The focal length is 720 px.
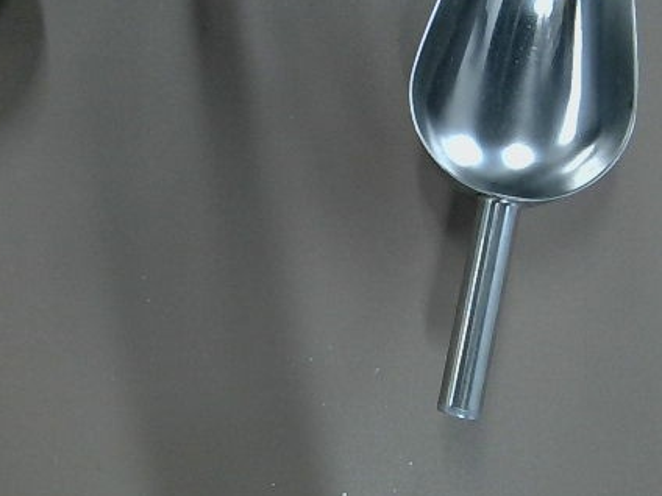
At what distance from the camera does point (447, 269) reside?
1.162ft

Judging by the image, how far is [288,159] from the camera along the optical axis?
35.9cm

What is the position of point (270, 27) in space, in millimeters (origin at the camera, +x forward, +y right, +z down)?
(358, -30, -109)

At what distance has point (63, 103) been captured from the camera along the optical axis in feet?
1.201

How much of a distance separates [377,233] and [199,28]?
5.32 inches

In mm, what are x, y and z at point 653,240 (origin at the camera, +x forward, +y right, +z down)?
(347, 154, -3)

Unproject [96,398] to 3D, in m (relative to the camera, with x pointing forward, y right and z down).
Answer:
(0.368, -0.120, 0.077)

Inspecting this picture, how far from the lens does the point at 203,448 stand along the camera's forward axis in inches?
14.37

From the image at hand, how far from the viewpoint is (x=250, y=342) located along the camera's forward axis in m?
0.362

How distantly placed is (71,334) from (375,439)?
0.164m

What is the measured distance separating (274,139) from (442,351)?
0.440ft

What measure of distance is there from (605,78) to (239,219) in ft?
0.595

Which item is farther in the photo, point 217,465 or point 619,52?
point 217,465

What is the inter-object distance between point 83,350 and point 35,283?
0.140 ft

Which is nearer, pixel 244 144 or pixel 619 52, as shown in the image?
pixel 619 52

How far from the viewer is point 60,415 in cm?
37.0

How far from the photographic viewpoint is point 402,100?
0.354 metres

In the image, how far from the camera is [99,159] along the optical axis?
1.199ft

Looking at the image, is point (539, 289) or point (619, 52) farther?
point (539, 289)

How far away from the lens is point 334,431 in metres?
0.360

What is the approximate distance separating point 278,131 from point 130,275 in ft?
0.343
